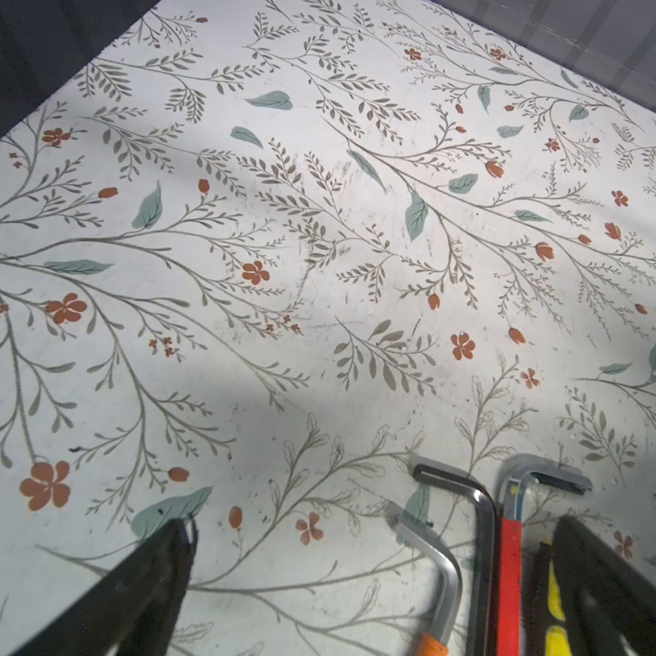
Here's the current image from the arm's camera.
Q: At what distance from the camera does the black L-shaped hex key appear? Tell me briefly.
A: 7 inches.
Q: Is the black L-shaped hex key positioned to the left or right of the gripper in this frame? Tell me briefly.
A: Hmm, right.
